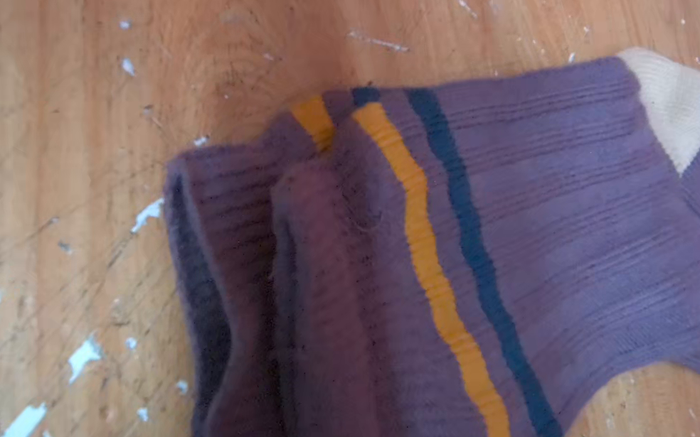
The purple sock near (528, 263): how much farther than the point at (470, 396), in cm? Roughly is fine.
2 centimetres
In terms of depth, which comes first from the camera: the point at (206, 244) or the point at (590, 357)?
The point at (206, 244)
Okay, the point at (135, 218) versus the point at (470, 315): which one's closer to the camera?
The point at (135, 218)
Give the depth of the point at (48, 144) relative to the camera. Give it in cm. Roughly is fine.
9 centimetres
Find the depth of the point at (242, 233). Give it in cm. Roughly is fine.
11 centimetres
